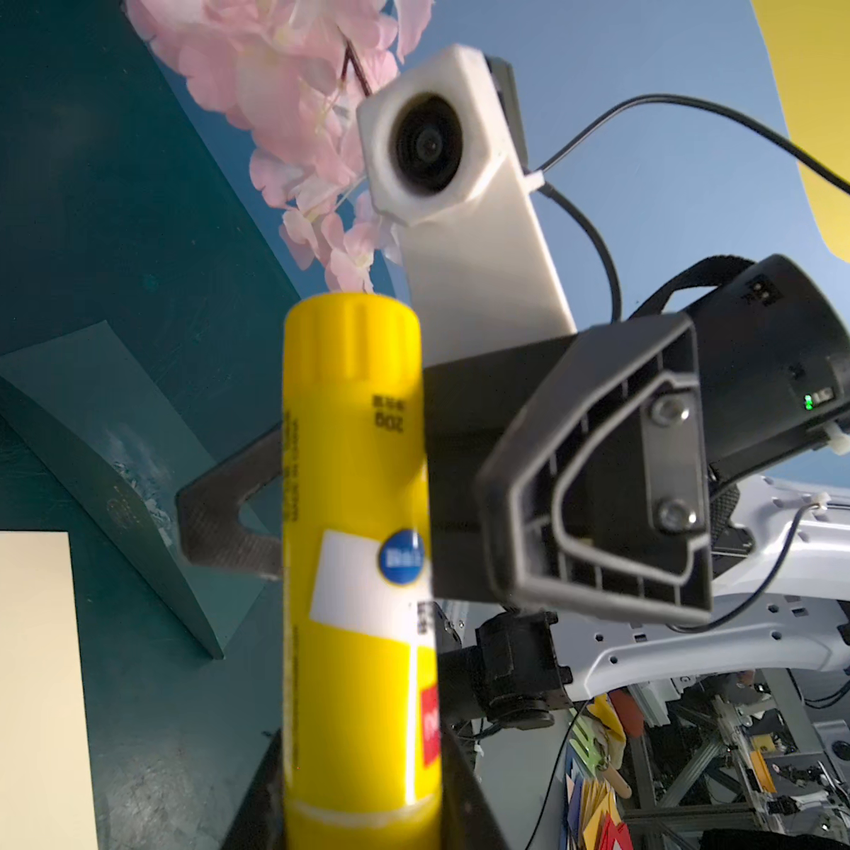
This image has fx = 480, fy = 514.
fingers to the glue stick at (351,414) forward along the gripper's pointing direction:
0.8 cm.
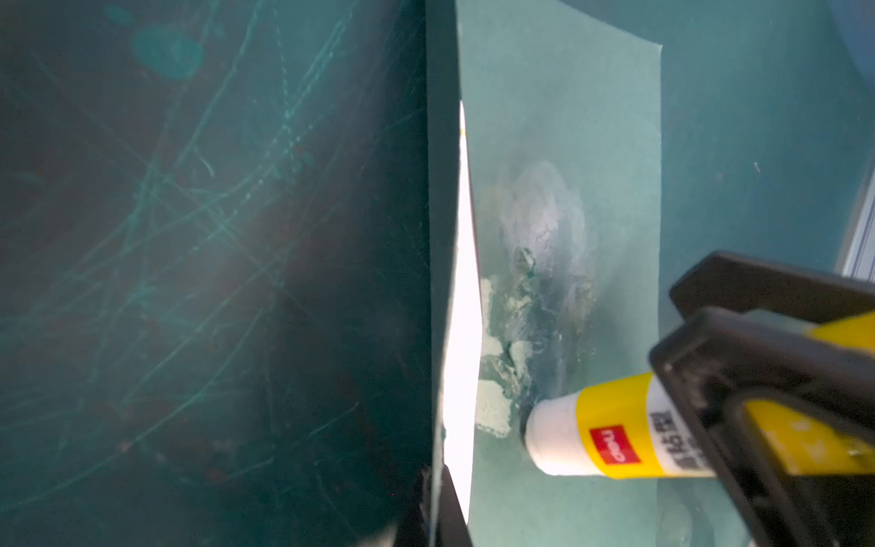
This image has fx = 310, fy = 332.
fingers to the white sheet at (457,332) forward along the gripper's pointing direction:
1.8 cm.
